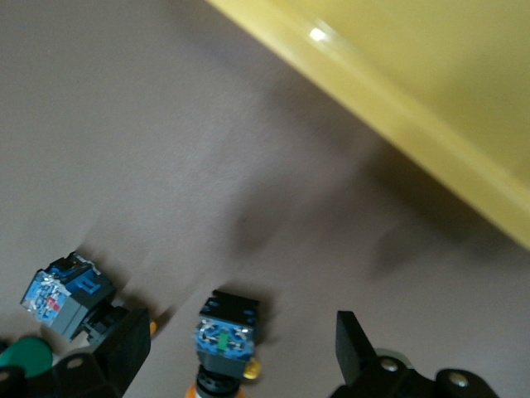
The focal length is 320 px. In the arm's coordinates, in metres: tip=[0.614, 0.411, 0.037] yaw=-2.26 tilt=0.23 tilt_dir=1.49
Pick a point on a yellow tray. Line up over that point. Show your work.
Yellow tray: pixel (433, 72)
Going straight down, the gripper lands at: (261, 277)
Offset right in the picture ≈ 0.089 m
Offset up in the picture ≈ 0.120 m
Picture right, in the arm's axes = (cos(yaw), sin(yaw)) = (cos(-2.26), sin(-2.26)) = (-0.636, -0.772)
Picture up, in the arm's axes = (-sin(yaw), cos(yaw)) = (0.772, -0.636)
Move = offset right · picture right + offset up · picture up = 0.089 · (-0.636, -0.772) + 0.120 · (0.772, -0.636) = (0.036, -0.145) m
New position = tip + move = (0.614, 0.411) + (0.036, -0.145) = (0.650, 0.266) m
Distance to move = √(0.036² + (-0.145)²) = 0.149 m
Lined up before moving (within 0.02 m)? 0.149 ≥ 0.02, so no
